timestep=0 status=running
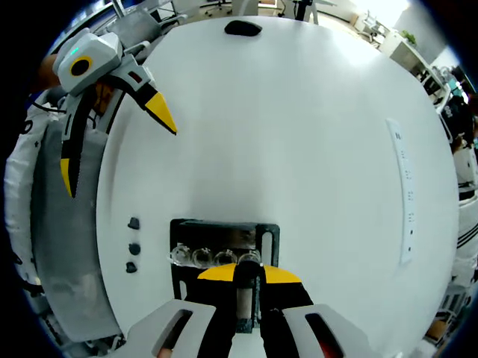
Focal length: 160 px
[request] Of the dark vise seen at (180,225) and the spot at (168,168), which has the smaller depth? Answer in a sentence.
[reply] The dark vise seen at (180,225) is the nearer one.
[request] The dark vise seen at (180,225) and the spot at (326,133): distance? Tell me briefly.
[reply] Straight line: 231 millimetres.
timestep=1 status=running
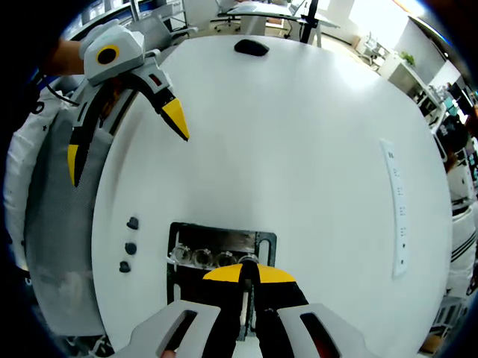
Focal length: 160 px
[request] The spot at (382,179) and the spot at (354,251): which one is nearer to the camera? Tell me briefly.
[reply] The spot at (354,251), by the look of it.
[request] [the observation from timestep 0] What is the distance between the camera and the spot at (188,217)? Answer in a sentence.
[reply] Its depth is about 192 millimetres.
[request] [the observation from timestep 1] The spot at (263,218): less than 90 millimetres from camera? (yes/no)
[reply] No
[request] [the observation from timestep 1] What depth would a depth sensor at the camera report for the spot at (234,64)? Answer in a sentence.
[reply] The camera is 291 millimetres from the spot at (234,64).
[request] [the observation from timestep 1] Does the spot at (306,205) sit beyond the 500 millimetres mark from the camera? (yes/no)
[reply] No
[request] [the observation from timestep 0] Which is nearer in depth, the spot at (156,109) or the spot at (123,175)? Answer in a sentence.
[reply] The closer one is the spot at (156,109).
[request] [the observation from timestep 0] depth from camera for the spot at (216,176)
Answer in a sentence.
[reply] The camera is 199 millimetres from the spot at (216,176).
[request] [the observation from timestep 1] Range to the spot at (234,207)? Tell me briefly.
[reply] 204 millimetres from the camera.
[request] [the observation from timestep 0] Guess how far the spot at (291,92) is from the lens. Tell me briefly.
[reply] About 217 millimetres.
